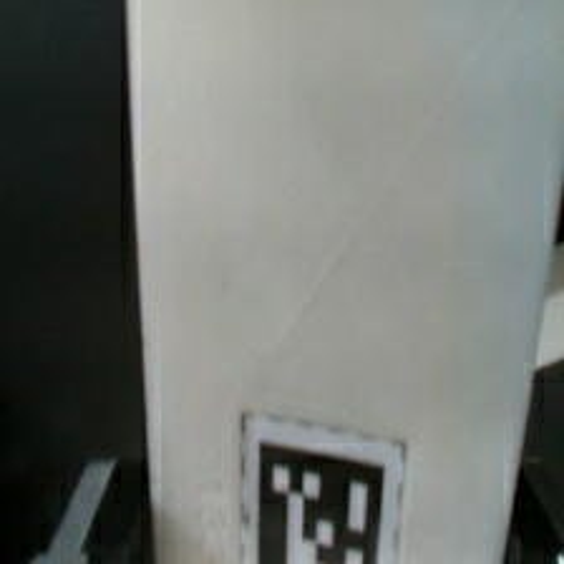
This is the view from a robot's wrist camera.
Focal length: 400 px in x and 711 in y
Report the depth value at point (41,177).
Estimated at 0.285 meters.
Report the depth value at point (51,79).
Estimated at 0.267 meters.
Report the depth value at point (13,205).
Estimated at 0.297 meters.
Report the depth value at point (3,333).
Estimated at 0.327 meters.
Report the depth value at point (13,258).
Estimated at 0.308 meters.
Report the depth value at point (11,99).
Estimated at 0.278 meters.
